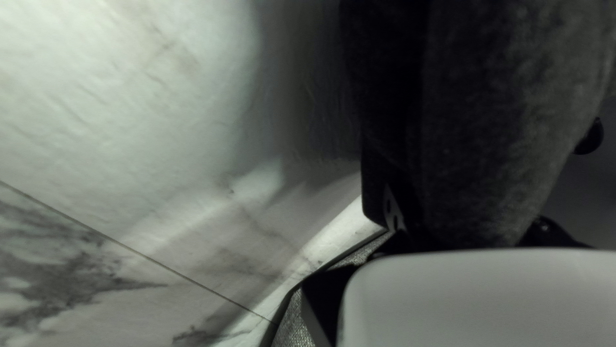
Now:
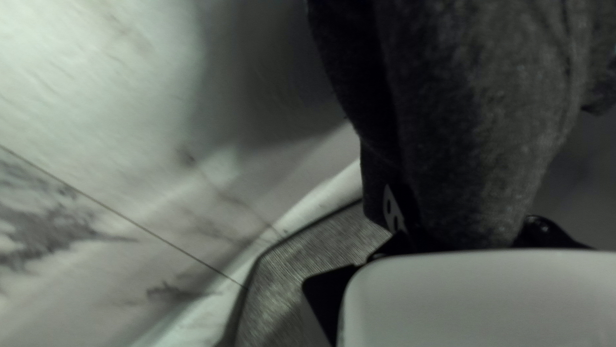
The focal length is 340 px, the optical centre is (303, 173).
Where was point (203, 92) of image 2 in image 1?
[251, 116]
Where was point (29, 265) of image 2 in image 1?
[45, 324]
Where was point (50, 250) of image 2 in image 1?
[69, 304]
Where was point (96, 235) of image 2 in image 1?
[122, 284]
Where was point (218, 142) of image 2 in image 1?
[261, 171]
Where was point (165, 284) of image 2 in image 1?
[192, 329]
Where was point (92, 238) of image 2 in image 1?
[117, 287]
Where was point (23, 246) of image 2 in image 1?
[38, 303]
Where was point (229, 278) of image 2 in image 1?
[258, 314]
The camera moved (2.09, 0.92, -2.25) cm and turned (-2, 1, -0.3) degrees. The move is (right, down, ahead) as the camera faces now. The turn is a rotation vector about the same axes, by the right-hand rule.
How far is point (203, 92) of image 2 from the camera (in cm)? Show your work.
Match in image 1: (251, 116)
Lens distortion: small
Corrected for the turn = (251, 116) rotated by (2, -1, 0.3) degrees = (245, 103)
Disparity in x = 245 − 203 = 42 px
Pixels from centre = 245 − 303 = -58 px
Depth = (focal length × move right − pixels from centre × move ahead) ÷ disparity = (340 × 2.09 − (-58) × (-2.25)) ÷ 42 = (710.6 − 130.5) ÷ 42 = 580.1 ÷ 42 = 13.8 cm
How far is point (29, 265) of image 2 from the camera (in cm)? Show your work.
Match in image 1: (45, 324)
Lens distortion: small
Corrected for the turn = (45, 324) rotated by (2, -1, 0.3) degrees = (39, 311)
Disparity in y = 311 − 265 = 46 px
Pixels from centre = 311 − 173 = 138 px
Depth = (focal length × move down − pixels from centre × move ahead) ÷ disparity = (340 × 0.92 − 138 × (-2.25)) ÷ 46 = (312.8 − (-310.5)) ÷ 46 = 623.3 ÷ 46 = 13.5 cm
